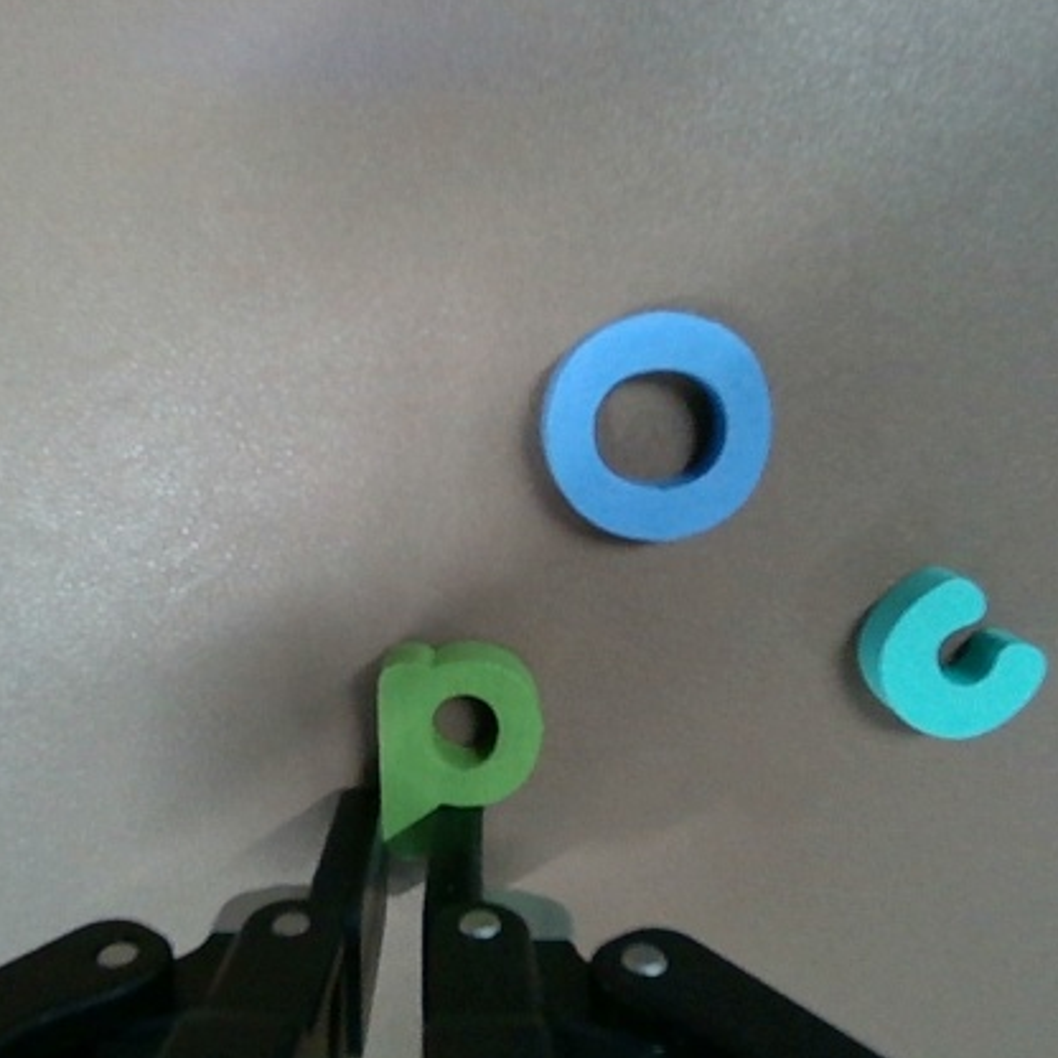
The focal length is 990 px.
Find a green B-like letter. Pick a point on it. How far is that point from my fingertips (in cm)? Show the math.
Where the fingertips would meet: pixel (409, 879), depth ≈ 16.4 cm
Green B-like letter: pixel (425, 774), depth ≈ 14.9 cm
Forward = object depth - fingertip depth = 14.9 - 16.4 = -1.5 cm
Right of the fingertips ≈ 0.4 cm
Down from the fingertips ≈ -2.2 cm
Straight-line distance = √(forward² + right² + down²) = √((-1.5)² + 0.4² + (-2.2)²) = 2.7 cm
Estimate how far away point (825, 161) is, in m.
0.140
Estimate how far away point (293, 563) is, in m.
0.151
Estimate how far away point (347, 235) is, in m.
0.141
